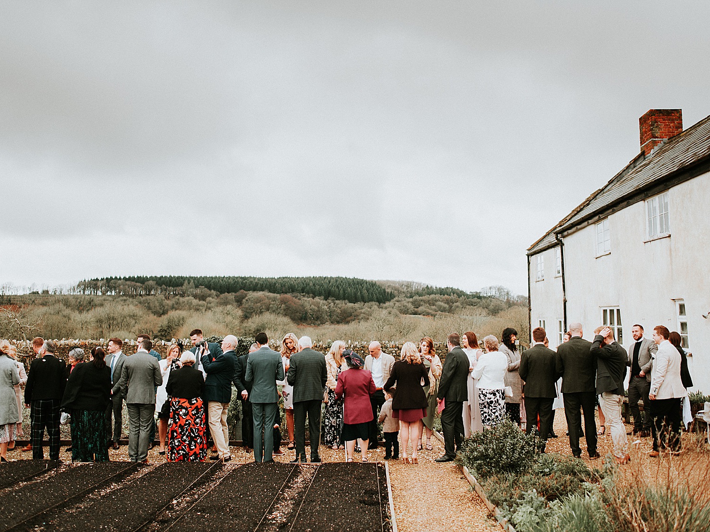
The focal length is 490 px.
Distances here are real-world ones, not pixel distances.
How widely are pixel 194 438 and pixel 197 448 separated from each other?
174 mm

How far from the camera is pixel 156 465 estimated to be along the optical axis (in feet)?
23.9

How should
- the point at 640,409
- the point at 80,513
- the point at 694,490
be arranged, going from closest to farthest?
the point at 694,490
the point at 80,513
the point at 640,409

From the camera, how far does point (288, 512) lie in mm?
5395

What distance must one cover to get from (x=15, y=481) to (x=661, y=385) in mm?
9288

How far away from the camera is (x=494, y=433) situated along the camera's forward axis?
279 inches

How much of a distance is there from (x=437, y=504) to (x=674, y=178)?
924 centimetres

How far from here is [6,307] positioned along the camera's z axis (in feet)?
119

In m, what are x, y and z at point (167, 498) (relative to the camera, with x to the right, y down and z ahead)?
(-2.25, 2.78, 5.86)

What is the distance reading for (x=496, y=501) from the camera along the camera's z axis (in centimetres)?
575

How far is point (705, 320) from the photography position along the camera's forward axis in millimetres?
9700

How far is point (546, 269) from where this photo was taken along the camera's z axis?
63.9 feet

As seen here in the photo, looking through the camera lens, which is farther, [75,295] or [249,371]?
[75,295]

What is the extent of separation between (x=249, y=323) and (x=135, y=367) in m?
34.2

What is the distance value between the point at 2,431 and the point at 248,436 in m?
4.07

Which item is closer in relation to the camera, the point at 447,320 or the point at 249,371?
the point at 249,371

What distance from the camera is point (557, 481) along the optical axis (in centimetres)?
596

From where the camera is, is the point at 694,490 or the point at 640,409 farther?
the point at 640,409

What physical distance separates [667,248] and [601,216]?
145 inches

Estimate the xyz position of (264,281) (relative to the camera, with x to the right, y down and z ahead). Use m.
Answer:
(-13.09, 2.36, 70.98)

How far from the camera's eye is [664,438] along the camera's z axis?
7.53 meters

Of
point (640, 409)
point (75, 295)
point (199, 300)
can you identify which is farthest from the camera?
point (199, 300)

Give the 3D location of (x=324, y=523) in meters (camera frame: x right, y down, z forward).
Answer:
(-0.32, 2.68, 5.07)
